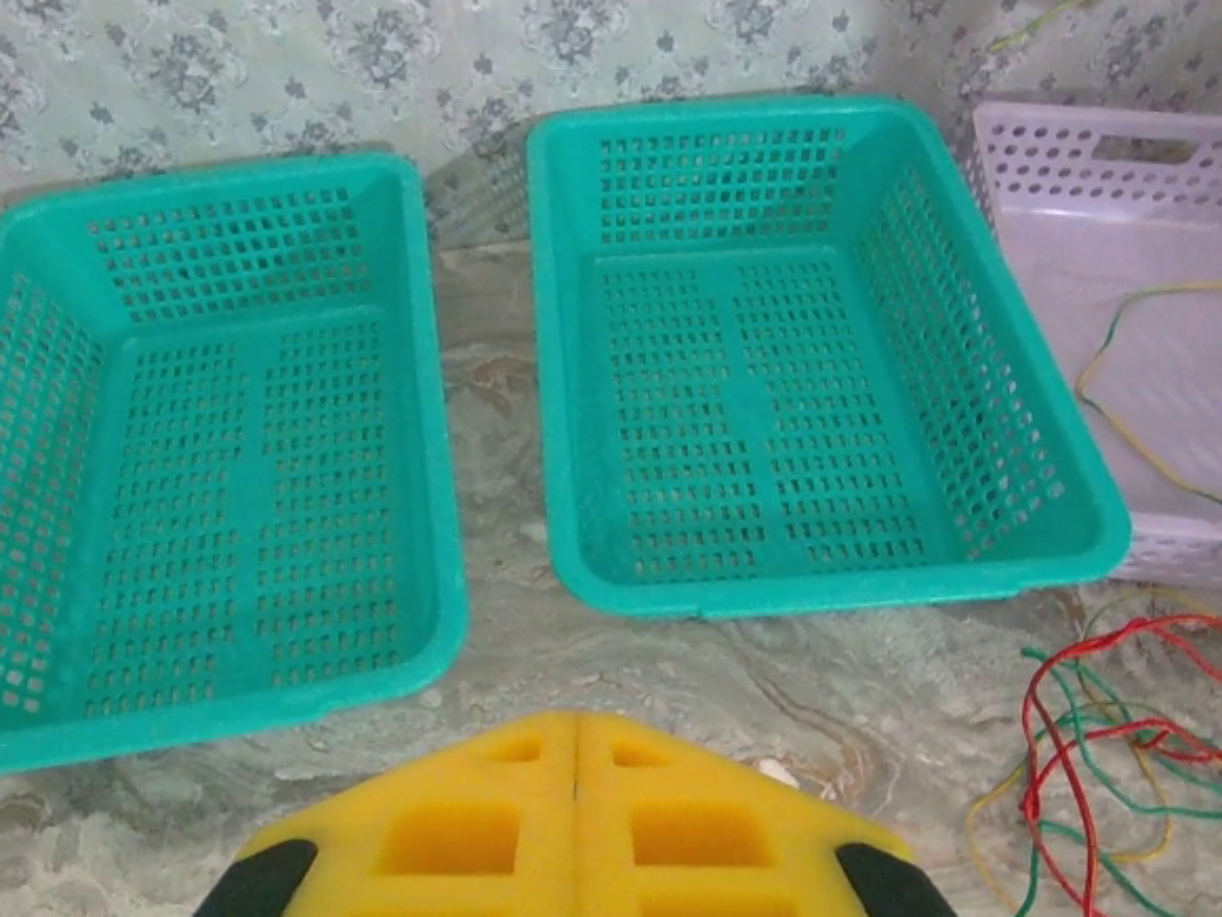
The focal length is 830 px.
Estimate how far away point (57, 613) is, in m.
0.453
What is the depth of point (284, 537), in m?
0.487
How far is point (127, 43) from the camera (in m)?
0.461
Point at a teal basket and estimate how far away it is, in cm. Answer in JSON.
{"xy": [808, 400], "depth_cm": 53.4}
